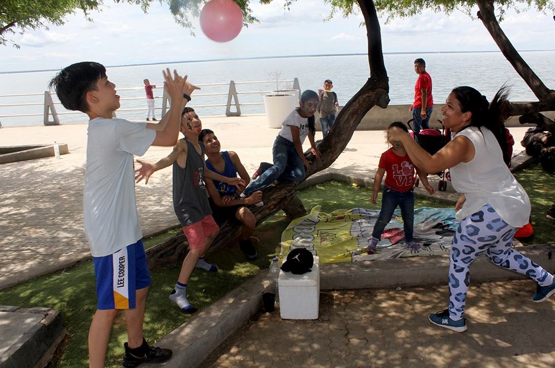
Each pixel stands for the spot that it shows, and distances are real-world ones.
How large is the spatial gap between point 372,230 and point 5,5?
6.72 metres

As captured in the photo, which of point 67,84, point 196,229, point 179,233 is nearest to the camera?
point 67,84

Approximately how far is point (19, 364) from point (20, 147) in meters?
11.6

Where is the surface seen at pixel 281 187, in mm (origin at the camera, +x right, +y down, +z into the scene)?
(58, 43, 6074)

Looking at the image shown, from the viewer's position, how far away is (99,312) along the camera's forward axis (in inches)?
116

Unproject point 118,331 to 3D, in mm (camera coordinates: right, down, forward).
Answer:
(-1324, 1227, 3895)

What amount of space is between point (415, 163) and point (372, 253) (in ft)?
6.33

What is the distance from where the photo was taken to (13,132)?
60.2 feet

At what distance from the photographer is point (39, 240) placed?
6305 millimetres

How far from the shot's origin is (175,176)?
4309mm

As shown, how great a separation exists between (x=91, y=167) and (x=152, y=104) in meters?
17.0

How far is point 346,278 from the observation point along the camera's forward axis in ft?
15.1

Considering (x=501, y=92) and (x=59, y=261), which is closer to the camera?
(x=501, y=92)

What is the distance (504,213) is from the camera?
3.40m

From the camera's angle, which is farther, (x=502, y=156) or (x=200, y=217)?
(x=200, y=217)

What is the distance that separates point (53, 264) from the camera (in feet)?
17.5

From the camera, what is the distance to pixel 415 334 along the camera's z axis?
12.5 ft

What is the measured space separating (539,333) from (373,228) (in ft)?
6.66

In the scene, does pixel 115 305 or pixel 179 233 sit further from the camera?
pixel 179 233

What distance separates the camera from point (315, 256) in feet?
14.8

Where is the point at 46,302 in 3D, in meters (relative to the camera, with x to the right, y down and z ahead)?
(-2.16, 1.10, 4.36)

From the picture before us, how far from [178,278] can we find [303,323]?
1183 mm

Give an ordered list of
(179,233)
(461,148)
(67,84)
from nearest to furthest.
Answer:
(67,84) → (461,148) → (179,233)
